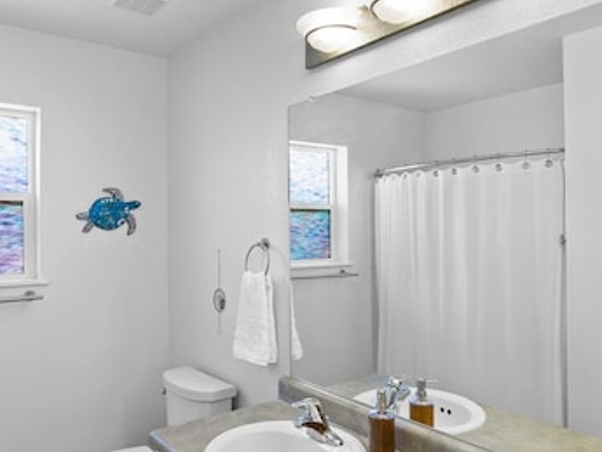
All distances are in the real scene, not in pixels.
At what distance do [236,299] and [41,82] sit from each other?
4.76ft

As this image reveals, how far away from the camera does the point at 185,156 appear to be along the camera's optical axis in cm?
287

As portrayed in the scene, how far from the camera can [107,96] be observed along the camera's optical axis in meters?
2.84

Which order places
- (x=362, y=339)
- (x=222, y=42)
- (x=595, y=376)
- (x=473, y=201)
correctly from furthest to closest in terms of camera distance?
(x=222, y=42)
(x=362, y=339)
(x=473, y=201)
(x=595, y=376)

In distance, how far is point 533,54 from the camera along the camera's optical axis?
4.37 ft

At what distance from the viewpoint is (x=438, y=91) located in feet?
5.07

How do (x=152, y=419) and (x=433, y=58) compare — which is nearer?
(x=433, y=58)

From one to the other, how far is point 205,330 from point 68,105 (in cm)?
134

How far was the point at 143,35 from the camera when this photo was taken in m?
2.69

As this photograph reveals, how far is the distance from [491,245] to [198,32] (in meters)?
1.89

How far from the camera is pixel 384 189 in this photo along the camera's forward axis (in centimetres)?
171

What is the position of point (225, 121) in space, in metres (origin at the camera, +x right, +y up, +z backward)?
(-0.36, 0.50, -2.53)

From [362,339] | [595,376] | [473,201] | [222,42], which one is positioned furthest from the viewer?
[222,42]

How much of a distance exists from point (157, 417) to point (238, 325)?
1.09 m

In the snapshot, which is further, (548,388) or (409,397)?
(409,397)

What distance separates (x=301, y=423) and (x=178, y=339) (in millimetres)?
1469

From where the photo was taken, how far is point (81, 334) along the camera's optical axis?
9.02ft

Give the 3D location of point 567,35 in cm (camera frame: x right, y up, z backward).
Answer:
(61, 44, -126)

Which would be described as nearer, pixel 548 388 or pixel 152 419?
pixel 548 388

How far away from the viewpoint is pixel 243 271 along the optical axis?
2.42 metres

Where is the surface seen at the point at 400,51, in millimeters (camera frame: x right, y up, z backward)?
(308, 545, -1686)

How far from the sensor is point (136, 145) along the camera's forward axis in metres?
2.93

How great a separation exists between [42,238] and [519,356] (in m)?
2.22
